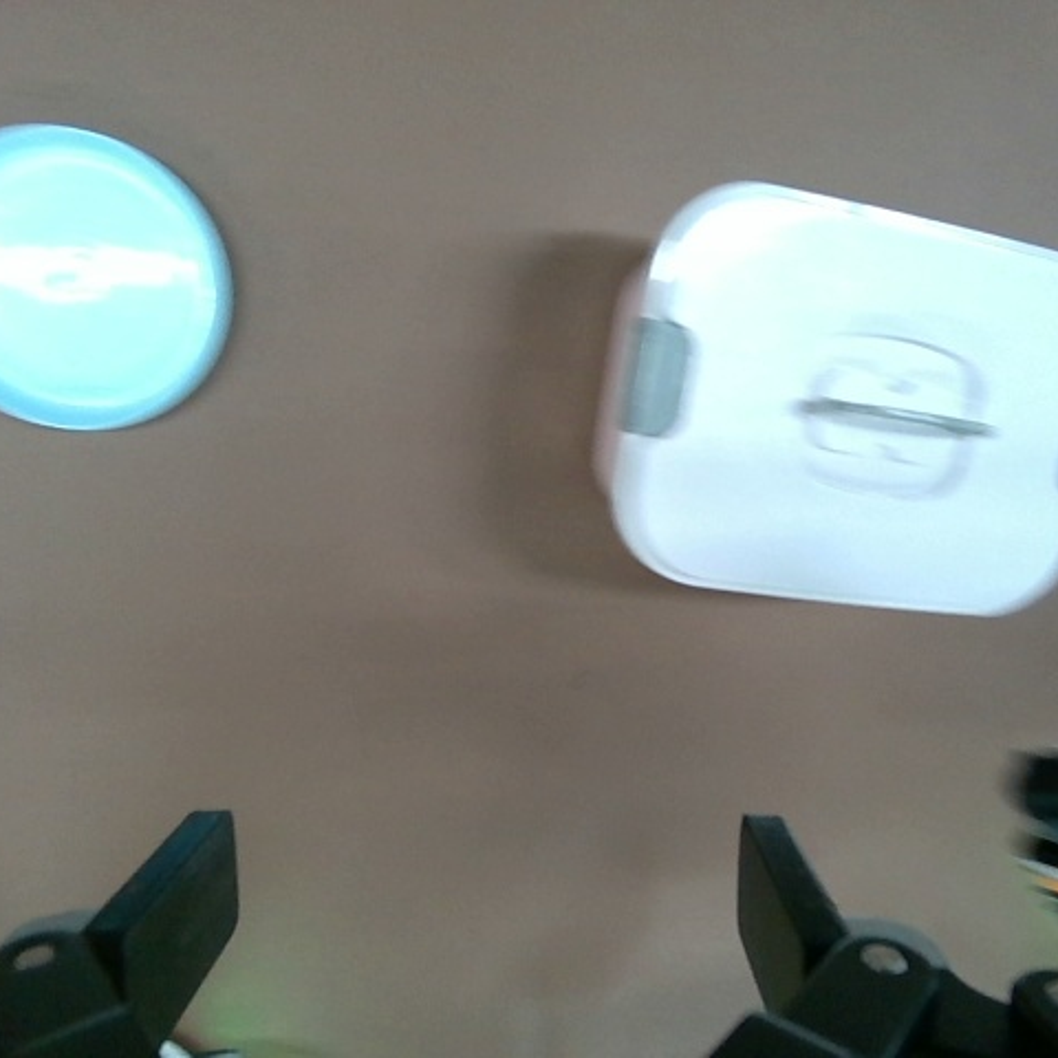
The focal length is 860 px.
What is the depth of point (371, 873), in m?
0.686
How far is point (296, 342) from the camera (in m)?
0.589
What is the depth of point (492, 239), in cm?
60.1
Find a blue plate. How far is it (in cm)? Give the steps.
Location: (60, 265)
Opposite edges: (63, 126), (63, 426)
Size in the image = 426 - 126 = 300 px
Actual size: about 18.4 cm
Depth = focal length * actual size / size in the image = 860 * 18.4 / 300 = 52.7 cm
